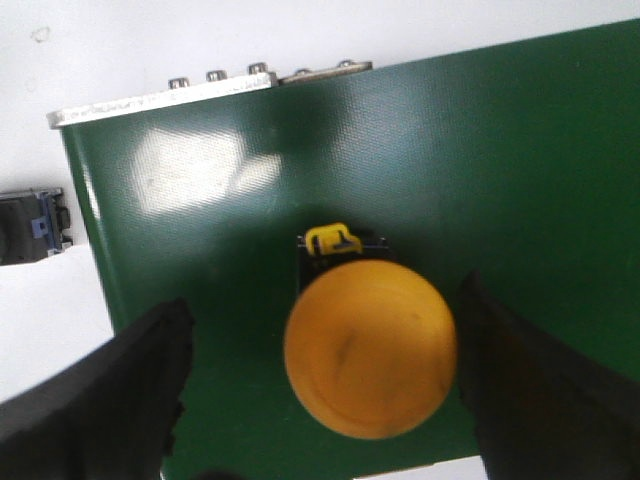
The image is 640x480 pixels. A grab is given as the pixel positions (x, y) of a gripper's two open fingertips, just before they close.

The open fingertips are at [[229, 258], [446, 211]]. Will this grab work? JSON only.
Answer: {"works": false, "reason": "slips"}

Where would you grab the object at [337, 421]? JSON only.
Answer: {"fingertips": [[250, 339], [463, 288]]}

